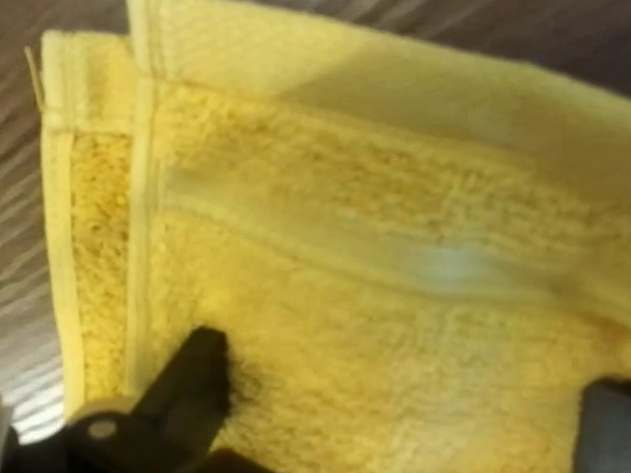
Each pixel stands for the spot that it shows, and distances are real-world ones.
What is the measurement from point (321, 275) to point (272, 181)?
22mm

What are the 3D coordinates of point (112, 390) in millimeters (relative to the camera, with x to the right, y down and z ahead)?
(-48, 36, 155)

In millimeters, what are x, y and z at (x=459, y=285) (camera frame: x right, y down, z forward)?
(28, 10, 133)

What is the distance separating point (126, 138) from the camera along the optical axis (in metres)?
0.143

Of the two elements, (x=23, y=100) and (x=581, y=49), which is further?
(x=23, y=100)

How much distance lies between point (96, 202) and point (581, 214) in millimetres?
100

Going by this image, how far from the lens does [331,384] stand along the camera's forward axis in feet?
0.469

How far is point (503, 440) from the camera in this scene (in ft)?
0.462

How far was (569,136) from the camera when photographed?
124mm

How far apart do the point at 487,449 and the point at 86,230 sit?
3.91 inches

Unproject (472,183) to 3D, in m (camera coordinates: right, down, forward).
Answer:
(0.030, -0.010, 0.130)

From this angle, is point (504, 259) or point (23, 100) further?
point (23, 100)

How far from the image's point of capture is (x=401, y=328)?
13.6cm

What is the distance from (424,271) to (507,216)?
0.062 ft

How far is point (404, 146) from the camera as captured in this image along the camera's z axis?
13.2 centimetres

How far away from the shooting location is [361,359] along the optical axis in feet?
0.458

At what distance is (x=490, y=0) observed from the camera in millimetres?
129

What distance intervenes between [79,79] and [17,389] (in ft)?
0.348

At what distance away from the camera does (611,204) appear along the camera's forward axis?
128mm
